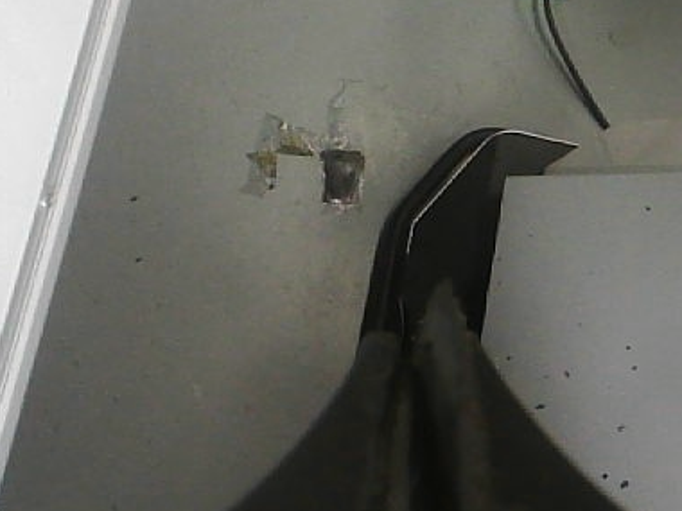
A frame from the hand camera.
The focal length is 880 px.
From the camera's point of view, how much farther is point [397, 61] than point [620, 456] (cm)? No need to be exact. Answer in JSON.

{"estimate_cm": 49}

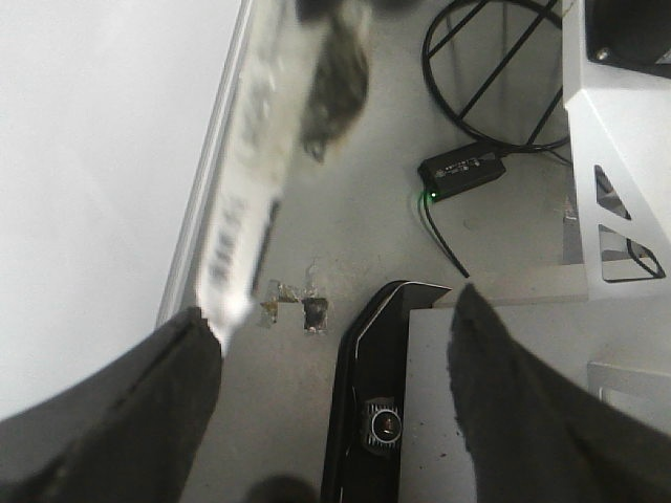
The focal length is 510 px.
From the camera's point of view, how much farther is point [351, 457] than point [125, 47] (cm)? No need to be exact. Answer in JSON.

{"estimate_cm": 58}

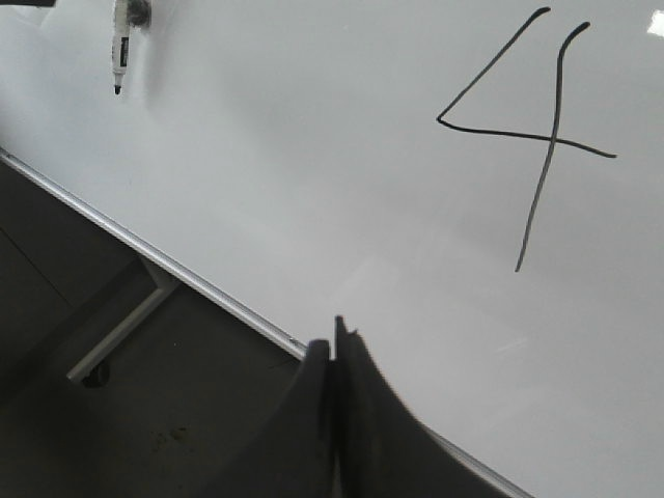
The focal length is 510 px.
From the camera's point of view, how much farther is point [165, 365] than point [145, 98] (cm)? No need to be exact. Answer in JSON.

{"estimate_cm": 77}

